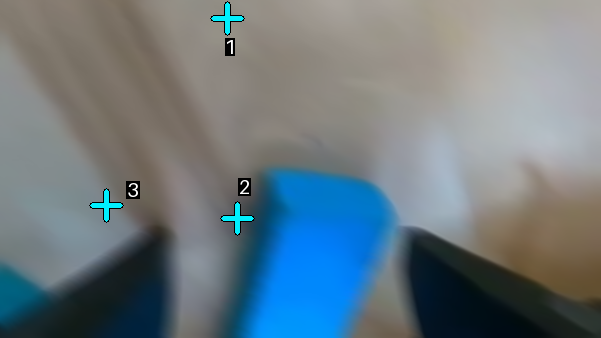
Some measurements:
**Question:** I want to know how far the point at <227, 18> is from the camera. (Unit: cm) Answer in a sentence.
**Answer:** I'd estimate 8cm.

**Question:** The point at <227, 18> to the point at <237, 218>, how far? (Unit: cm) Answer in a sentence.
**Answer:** The distance is about 4cm.

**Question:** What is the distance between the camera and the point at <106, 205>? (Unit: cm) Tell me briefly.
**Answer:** About 10cm from the camera.

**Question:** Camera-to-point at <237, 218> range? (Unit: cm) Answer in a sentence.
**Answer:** The point at <237, 218> sits about 11cm away.

